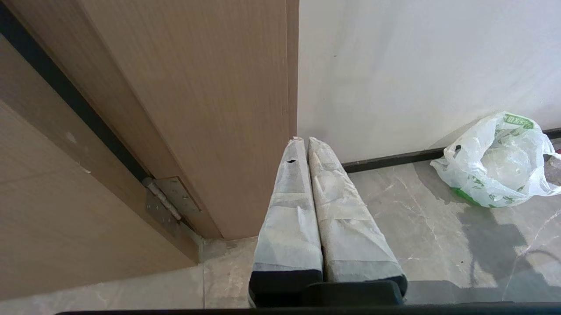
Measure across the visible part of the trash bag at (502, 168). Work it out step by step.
Real size ≈ 21.5 cm
Edges: (470, 127), (527, 200)
Size in the image = sqrt((527 - 470)^2 + (200 - 127)^2) = 93 px
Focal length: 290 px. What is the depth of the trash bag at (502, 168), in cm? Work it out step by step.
Depth = focal length * real size / size in the image = 290 * 21.5 / 93 = 67.0 cm
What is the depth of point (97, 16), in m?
0.25
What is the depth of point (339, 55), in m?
0.53
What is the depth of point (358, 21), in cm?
47.7
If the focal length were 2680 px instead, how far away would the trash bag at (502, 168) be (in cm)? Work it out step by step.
Depth = focal length * real size / size in the image = 2680 * 21.5 / 93 = 619.6 cm
